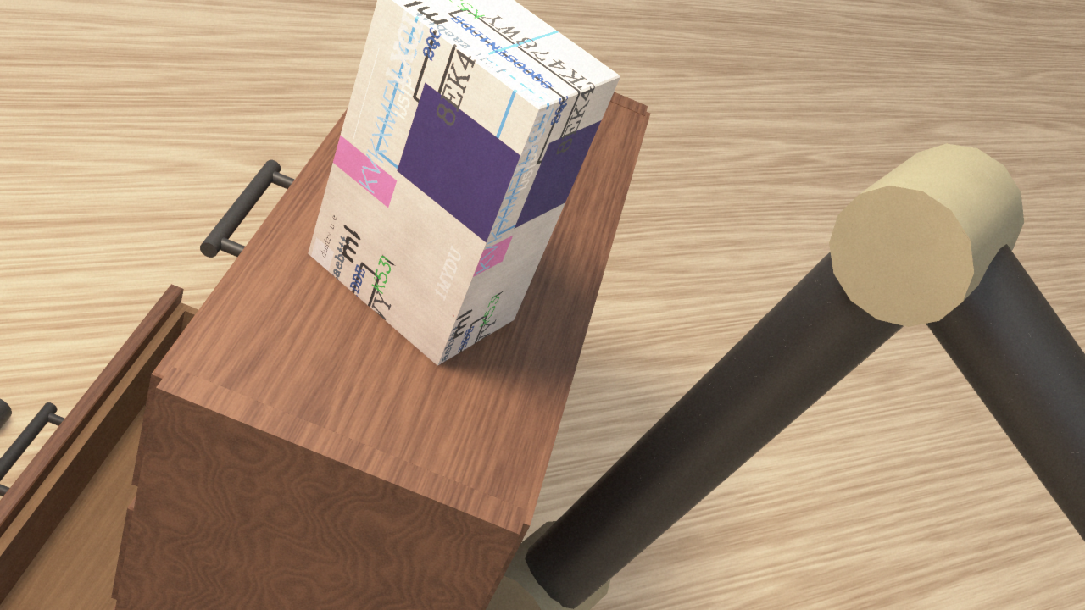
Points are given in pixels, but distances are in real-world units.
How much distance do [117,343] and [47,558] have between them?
263 mm

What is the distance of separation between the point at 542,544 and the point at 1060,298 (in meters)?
1.270

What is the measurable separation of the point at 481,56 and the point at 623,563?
41.3 cm

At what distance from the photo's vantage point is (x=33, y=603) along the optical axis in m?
0.896

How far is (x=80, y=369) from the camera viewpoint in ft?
3.598

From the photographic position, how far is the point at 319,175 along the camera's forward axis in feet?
2.295

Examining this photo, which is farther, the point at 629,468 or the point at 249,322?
the point at 629,468

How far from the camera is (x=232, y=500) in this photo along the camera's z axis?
57.8 centimetres

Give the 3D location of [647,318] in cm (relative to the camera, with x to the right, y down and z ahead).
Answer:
(12.7, 1.6, 143.9)

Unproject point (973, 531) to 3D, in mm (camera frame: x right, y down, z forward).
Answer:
(490, 258, 1350)

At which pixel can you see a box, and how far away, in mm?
[456, 164], 555 mm

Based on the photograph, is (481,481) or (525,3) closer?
(481,481)

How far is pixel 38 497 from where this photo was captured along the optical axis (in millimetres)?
884

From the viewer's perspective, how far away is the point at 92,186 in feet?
4.211

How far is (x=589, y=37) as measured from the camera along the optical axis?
1.938 meters

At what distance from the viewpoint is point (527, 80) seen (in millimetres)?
528

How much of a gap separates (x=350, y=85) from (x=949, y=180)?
3.751 ft

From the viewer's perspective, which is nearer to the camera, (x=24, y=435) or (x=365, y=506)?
(x=365, y=506)
